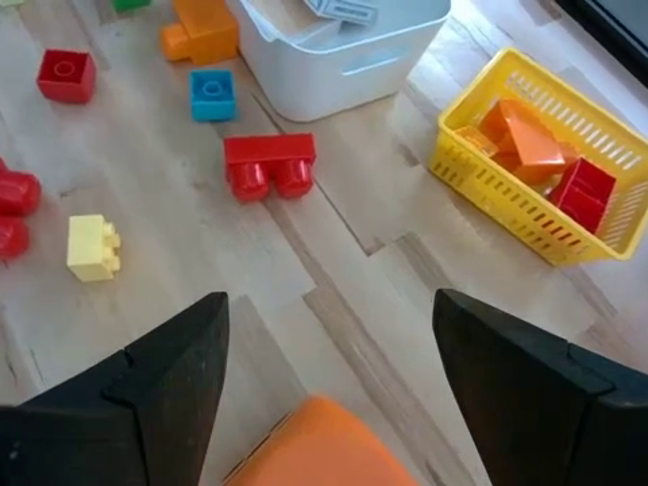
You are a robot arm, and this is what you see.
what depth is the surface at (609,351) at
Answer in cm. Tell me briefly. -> Somewhere near 32.6 centimeters.
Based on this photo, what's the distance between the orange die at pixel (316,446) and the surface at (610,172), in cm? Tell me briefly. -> 32.3 centimeters
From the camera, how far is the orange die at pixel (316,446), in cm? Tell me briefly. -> The camera is 18.9 centimeters from the orange die at pixel (316,446).
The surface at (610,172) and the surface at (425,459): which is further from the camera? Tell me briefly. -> The surface at (610,172), I'd say.
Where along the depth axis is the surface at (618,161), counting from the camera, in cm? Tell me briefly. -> Roughly 35.5 centimeters from the viewpoint.
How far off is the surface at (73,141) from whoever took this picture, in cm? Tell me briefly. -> Somewhere near 31.0 centimeters.
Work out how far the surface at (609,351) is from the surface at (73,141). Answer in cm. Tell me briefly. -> About 41.6 centimeters apart.
